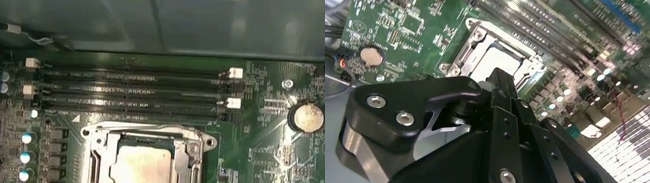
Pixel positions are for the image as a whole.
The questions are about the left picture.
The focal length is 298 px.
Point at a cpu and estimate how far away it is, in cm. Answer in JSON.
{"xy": [142, 176], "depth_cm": 21.9}
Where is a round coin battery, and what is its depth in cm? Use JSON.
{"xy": [307, 118], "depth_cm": 20.9}
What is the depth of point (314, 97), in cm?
21.5
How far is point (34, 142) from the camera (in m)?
0.237
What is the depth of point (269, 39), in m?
0.175
